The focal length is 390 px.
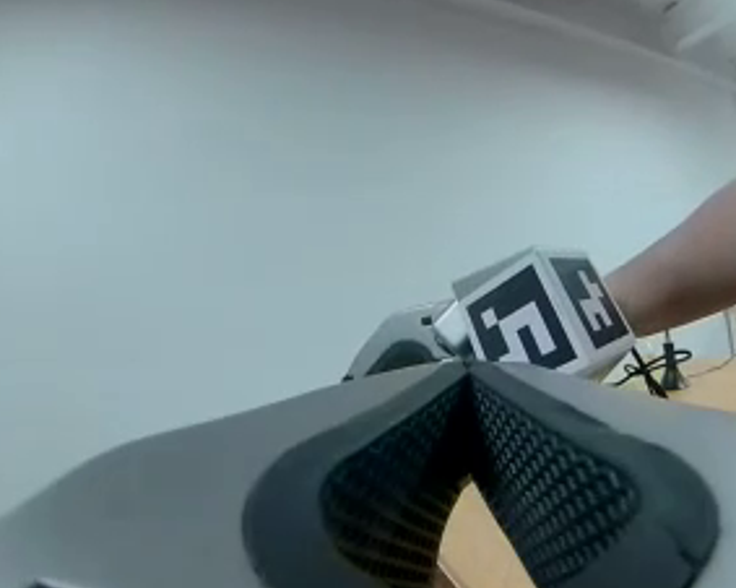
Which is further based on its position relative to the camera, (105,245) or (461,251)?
(461,251)

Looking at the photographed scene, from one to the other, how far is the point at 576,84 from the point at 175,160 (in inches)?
77.98

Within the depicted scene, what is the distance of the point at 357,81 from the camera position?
4.859ft

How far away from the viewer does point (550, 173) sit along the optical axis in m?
1.648

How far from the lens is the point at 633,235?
173.0cm

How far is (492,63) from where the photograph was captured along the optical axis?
5.287ft

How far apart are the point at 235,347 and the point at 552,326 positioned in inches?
52.87

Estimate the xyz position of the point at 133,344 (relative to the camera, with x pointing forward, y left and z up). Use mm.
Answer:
(1324, 771, -201)

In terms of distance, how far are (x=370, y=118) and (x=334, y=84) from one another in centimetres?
21.1

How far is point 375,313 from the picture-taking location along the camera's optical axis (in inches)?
58.10

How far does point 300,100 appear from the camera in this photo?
4.715 ft

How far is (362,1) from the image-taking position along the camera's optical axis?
4.880 ft

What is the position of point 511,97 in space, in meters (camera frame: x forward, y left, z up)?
(1.624, -0.670, 0.923)

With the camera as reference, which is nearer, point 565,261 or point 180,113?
point 565,261

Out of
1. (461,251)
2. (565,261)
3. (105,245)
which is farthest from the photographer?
(461,251)

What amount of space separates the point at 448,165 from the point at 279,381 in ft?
3.411

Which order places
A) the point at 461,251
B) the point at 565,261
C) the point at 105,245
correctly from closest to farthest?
the point at 565,261 → the point at 105,245 → the point at 461,251

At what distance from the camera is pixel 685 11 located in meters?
1.519

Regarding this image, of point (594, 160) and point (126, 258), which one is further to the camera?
point (594, 160)

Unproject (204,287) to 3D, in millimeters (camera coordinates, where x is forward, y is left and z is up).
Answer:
(1373, 552, 3)

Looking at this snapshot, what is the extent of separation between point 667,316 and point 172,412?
143.8cm

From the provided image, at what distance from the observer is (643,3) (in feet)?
5.298

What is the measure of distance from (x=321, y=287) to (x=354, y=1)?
4.218 ft
